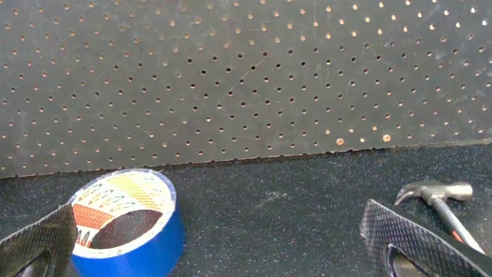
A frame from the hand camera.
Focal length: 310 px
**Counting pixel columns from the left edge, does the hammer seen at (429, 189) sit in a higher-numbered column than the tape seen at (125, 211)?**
Yes

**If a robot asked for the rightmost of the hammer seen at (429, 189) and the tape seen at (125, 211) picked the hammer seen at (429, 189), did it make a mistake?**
No

